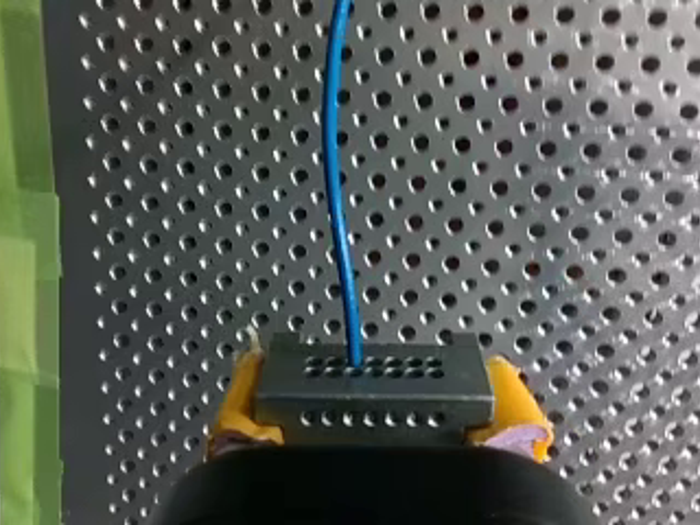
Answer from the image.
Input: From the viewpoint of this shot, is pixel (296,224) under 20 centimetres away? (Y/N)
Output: N.
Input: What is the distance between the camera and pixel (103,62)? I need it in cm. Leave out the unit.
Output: 33.9
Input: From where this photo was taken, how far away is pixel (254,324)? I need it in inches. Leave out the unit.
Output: 14.1
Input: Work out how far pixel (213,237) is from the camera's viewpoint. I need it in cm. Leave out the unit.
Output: 35.1
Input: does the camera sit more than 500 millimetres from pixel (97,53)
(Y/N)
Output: N.
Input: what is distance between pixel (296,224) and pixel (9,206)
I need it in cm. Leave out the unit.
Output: 16.0
